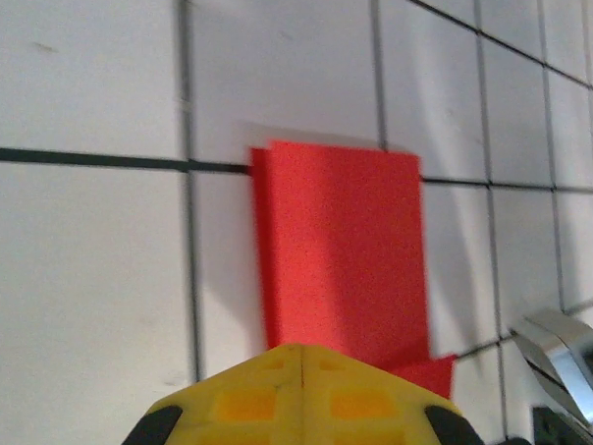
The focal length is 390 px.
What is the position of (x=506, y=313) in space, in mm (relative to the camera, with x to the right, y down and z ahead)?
(137, 60, 254)

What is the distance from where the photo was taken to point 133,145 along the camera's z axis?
122 mm

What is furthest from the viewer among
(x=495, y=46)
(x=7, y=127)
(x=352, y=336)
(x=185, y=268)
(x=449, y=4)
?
(x=495, y=46)

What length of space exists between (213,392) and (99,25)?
11.3cm

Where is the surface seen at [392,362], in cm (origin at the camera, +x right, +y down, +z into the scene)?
(4.5, 6.6, 18.1)

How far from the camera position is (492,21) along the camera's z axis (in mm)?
264

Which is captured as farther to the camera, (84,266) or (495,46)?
(495,46)

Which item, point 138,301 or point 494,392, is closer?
point 138,301

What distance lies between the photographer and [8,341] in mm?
100

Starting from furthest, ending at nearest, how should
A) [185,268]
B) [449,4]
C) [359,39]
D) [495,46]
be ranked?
[495,46] > [449,4] > [359,39] > [185,268]

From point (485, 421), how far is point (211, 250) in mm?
205

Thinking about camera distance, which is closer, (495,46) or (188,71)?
(188,71)

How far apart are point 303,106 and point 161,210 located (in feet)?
0.246

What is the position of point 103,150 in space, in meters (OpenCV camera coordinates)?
(-0.059, -0.022, 0.117)

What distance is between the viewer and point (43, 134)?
0.353 feet

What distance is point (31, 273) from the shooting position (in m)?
0.104

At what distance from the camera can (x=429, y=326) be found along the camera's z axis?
0.205 metres

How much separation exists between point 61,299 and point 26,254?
0.050ft

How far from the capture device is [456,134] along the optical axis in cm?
23.0

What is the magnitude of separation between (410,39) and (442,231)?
106mm

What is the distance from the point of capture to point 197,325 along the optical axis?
0.431 ft

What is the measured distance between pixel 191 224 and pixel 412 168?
116mm

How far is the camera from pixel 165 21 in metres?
0.130
